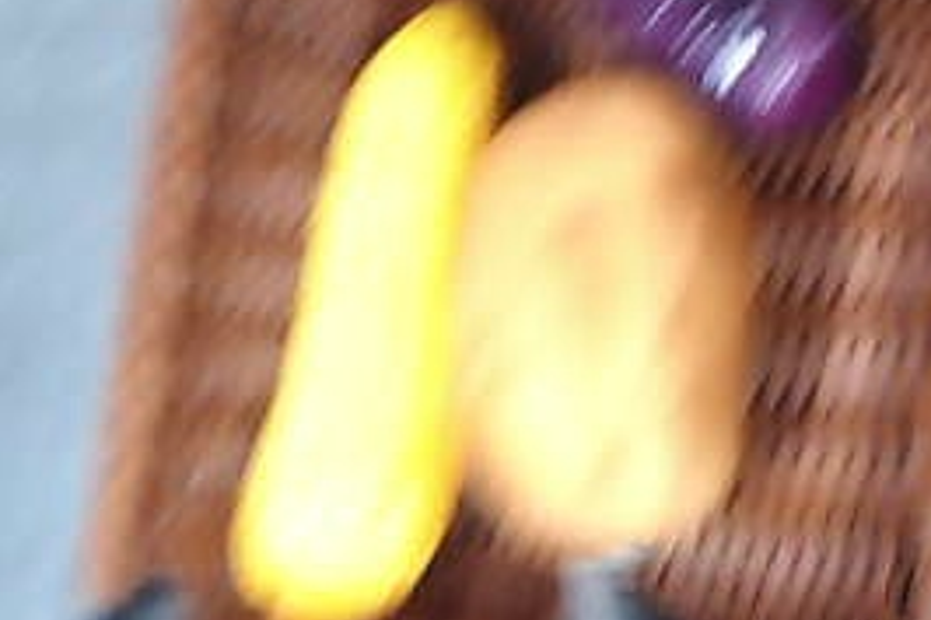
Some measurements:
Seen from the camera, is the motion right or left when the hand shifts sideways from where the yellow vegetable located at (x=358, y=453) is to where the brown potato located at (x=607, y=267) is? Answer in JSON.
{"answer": "right"}

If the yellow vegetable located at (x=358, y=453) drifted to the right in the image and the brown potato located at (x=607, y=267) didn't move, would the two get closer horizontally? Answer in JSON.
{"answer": "yes"}

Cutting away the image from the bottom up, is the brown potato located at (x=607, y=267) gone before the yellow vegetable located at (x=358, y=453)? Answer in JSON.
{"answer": "no"}

